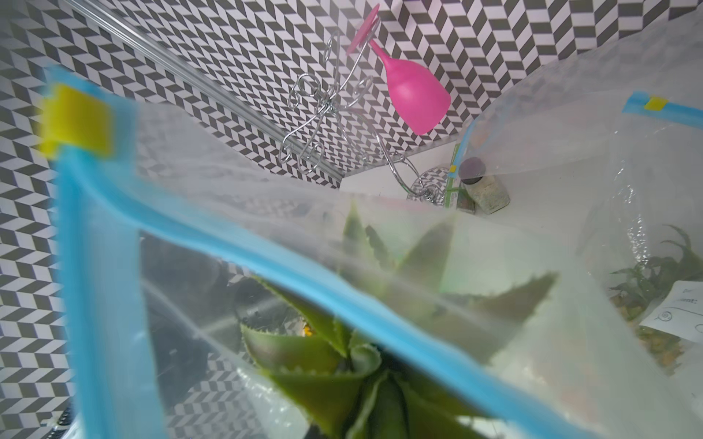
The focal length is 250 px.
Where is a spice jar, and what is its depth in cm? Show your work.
Position in the image: (487, 191)
Edges: (463, 161), (500, 208)
Span in pixels = √((500 − 463)² + (208 − 161)²) = 60 px
True span ≈ 11.2 cm
Distance = focal length × true span ÷ span in pixels = 250 × 11.2 ÷ 60 = 46.7 cm
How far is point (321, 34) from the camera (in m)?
0.481
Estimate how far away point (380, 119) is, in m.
0.656
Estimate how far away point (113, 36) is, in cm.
56.5
